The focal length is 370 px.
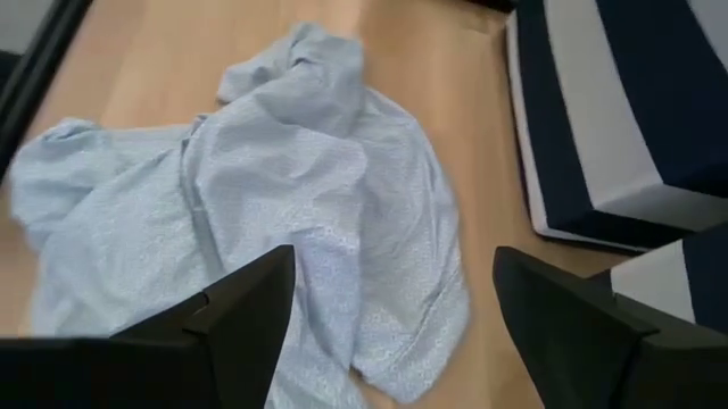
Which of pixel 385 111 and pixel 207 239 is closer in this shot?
pixel 207 239

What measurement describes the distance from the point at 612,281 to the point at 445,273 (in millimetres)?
138

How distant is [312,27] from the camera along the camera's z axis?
43.9 cm

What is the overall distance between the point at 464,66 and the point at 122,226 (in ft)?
1.428

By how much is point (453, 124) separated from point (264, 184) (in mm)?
253

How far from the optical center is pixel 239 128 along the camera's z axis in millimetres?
304

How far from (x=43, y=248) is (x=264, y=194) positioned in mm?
153

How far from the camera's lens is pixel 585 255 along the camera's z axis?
418 millimetres

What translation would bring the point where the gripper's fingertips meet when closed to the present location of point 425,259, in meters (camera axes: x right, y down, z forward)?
(0.049, 0.036, 0.245)

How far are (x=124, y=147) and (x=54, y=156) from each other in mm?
50

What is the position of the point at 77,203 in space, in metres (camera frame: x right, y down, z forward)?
(-0.211, 0.001, 0.271)

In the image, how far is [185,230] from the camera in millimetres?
266

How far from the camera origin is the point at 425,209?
376mm

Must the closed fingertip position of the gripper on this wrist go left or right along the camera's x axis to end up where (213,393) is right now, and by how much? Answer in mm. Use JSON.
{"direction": "left", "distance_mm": 35}

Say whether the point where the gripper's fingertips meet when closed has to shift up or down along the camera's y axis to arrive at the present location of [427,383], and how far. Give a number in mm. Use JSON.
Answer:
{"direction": "down", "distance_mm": 125}

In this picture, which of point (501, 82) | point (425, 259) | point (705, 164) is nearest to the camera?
point (705, 164)

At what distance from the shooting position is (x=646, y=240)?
14.41 inches

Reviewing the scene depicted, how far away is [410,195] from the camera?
0.378 metres

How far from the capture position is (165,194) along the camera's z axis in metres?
0.270

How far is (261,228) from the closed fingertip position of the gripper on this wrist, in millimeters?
191

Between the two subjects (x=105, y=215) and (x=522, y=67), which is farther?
(x=522, y=67)

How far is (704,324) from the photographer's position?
0.769ft

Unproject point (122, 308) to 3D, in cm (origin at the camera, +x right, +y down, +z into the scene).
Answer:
(-15.9, 7.1, 24.3)

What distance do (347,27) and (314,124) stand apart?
207 mm

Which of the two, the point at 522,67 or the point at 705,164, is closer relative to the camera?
the point at 705,164

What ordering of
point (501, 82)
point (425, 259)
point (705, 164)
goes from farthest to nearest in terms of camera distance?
point (501, 82) → point (425, 259) → point (705, 164)

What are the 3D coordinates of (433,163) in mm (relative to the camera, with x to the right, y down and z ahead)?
(76, -42, 400)
